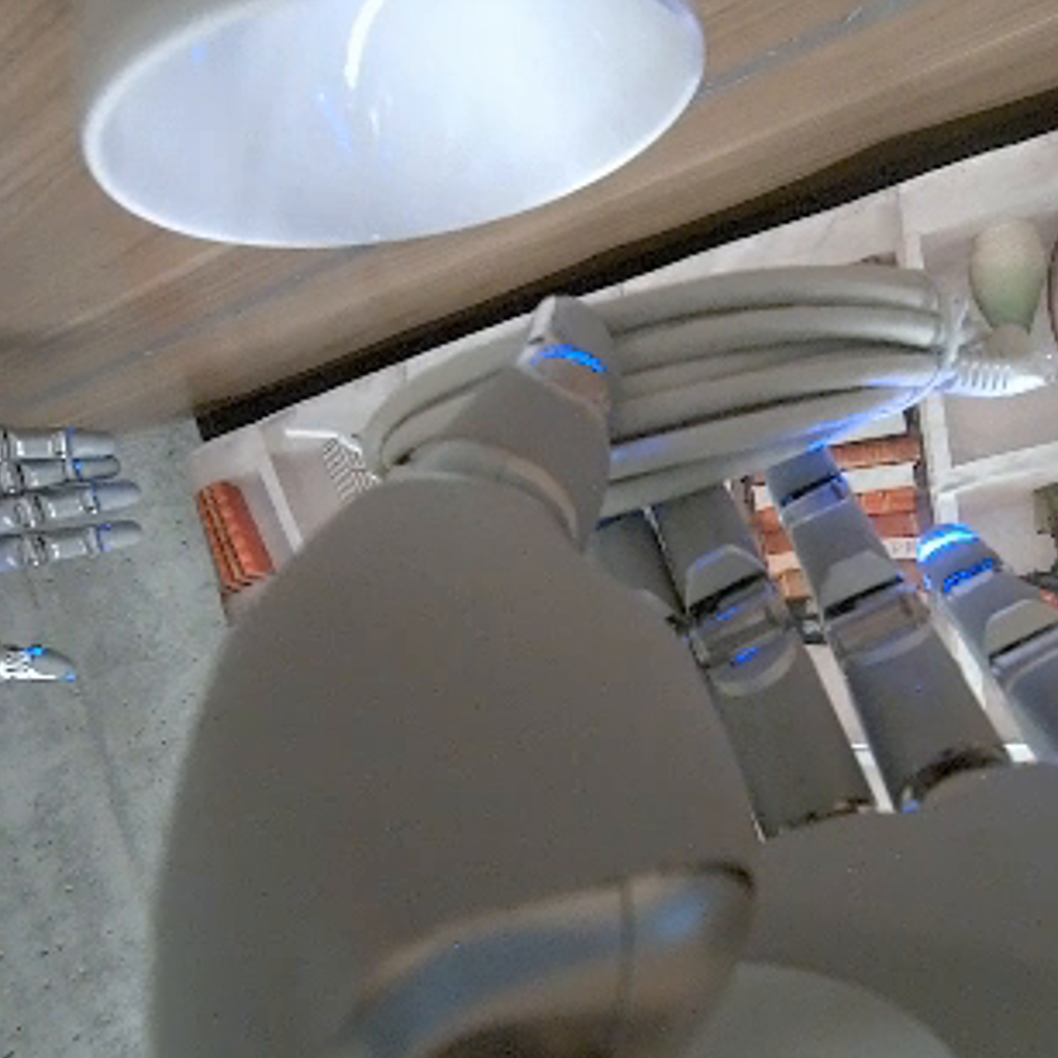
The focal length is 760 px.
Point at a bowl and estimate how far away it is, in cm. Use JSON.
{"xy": [387, 91], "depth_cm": 20.9}
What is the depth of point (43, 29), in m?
0.212
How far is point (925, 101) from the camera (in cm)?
44.7
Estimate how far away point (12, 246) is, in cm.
34.4
